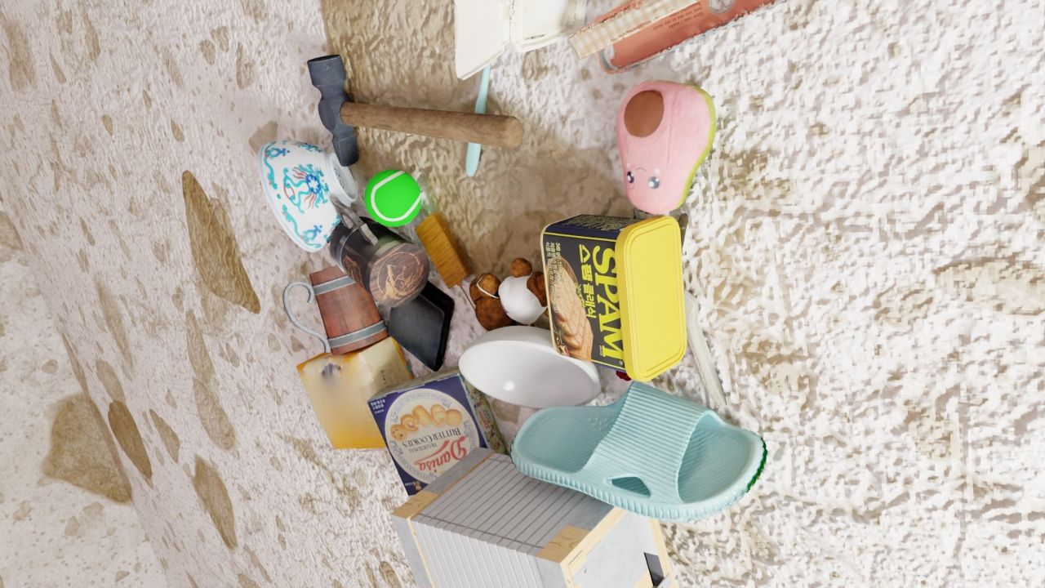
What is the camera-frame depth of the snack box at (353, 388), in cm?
107.6
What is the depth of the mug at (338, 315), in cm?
100.1
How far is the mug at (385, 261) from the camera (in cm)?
89.2
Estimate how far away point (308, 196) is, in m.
0.89
